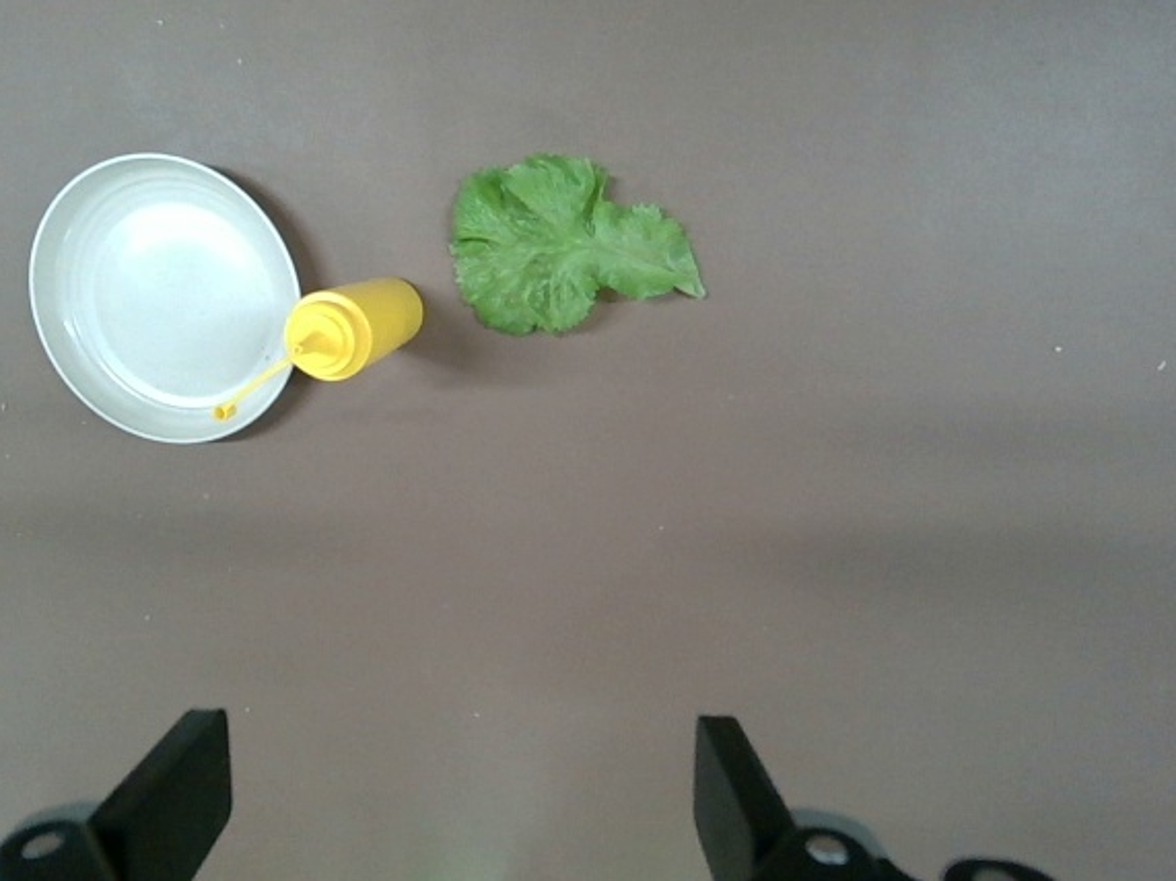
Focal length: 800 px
If the yellow squeeze bottle at x=351, y=332 were nudged slightly to the right from the camera's view, would the yellow squeeze bottle at x=351, y=332 and the green lettuce leaf end up closer together or further apart?
Answer:
closer together
If you cut the photo in half but wanted to keep the beige-white plate at x=157, y=297, which half would you keep, right or left?
Answer:
left
If the green lettuce leaf's image x-coordinate (increasing rightward) were mistakenly reported using the yellow squeeze bottle at x=351, y=332's, would the value be too small or too large?
Answer:
too small
